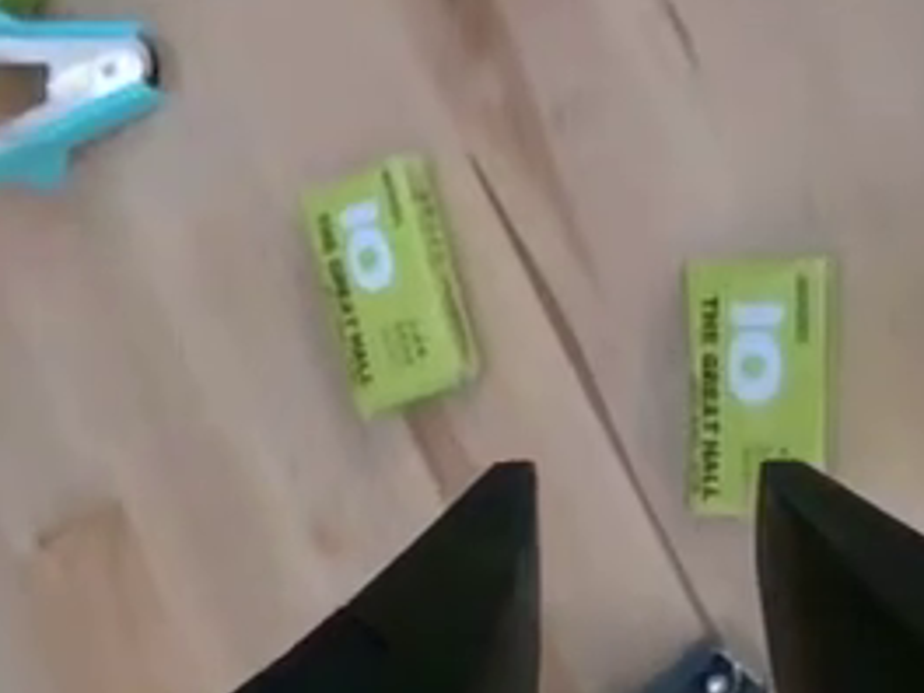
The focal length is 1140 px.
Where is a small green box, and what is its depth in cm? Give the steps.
Position in the image: (372, 215)
Edges: (362, 174), (423, 396)
Size in pixels = sqrt((423 - 362)^2 + (396 - 174)^2) = 230 px
True size ≈ 5.2 cm
Distance from the camera = focal length * true size / size in pixels = 1140 * 5.2 / 230 = 25.8 cm
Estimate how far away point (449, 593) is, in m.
0.077
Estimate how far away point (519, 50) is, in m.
0.258
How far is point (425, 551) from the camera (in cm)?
8.6
